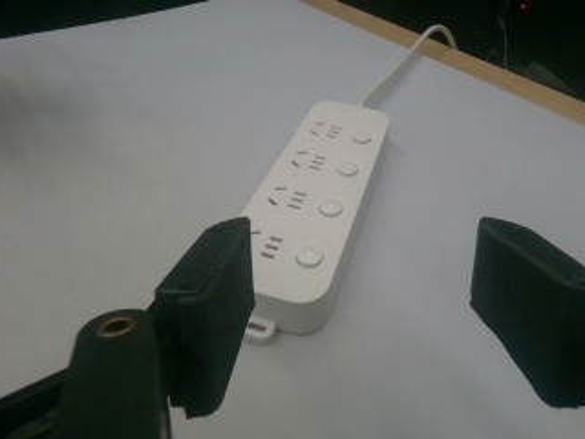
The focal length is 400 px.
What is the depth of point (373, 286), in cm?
24.9
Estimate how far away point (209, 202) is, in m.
0.295
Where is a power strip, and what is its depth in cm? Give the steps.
Position in the image: (304, 205)
Edge pixels: (249, 205), (352, 238)
Apparent size = √((352 − 249)² + (238 − 205)²) = 108 px
Real size ≈ 6.8 cm
Depth = focal length × real size / apparent size = 400 × 6.8 / 108 = 25.2 cm
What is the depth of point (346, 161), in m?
0.287
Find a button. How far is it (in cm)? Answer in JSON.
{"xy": [309, 253], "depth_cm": 22.3}
